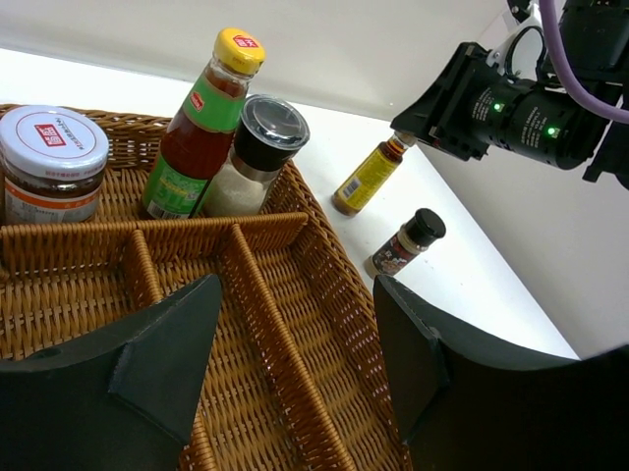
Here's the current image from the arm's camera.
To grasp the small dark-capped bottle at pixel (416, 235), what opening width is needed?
0.035 meters
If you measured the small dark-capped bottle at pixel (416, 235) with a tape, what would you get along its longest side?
0.106 meters
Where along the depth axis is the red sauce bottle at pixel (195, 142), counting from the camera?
0.285 meters
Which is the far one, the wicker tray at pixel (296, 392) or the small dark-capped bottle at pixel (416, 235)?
The small dark-capped bottle
